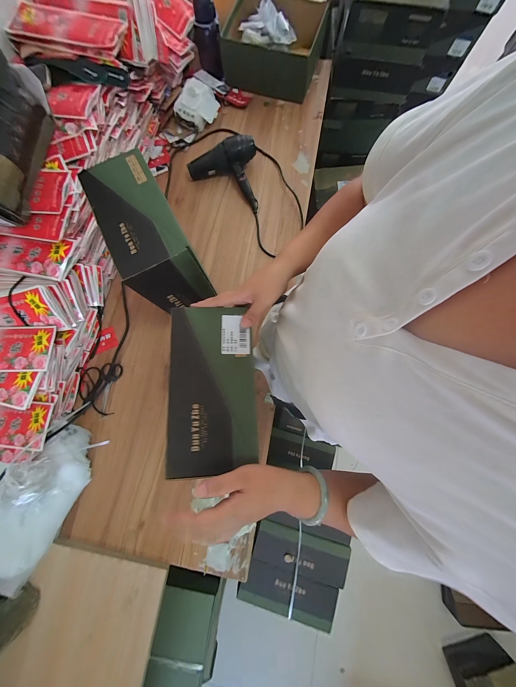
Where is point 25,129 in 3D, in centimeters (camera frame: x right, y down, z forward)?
(-51.6, -47.6, 49.1)

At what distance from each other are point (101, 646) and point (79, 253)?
3.094 ft

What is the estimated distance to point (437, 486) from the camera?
0.16 meters

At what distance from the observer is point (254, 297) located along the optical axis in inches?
13.92

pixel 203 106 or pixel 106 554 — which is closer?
pixel 106 554

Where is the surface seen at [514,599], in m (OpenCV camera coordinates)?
(0.164, 0.164, 0.141)

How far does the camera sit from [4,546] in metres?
0.54

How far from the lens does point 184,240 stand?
391 mm

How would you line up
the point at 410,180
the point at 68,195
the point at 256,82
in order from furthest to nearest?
1. the point at 256,82
2. the point at 68,195
3. the point at 410,180

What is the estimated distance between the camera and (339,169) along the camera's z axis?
3.941ft

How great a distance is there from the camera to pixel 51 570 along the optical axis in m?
0.56

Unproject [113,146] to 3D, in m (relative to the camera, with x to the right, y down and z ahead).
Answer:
(-0.422, -0.578, 0.646)

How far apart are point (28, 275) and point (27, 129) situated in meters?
0.32

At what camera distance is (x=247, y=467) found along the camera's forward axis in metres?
0.28

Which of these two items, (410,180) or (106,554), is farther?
(106,554)

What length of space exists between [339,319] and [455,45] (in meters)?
1.66

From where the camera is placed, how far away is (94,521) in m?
0.59

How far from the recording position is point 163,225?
38.8 centimetres

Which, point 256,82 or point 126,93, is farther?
point 256,82

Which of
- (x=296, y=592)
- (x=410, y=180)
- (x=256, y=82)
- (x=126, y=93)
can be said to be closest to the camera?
(x=410, y=180)

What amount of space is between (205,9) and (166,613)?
201.5 centimetres

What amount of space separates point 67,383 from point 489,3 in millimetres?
2063

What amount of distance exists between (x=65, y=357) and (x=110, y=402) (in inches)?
6.80
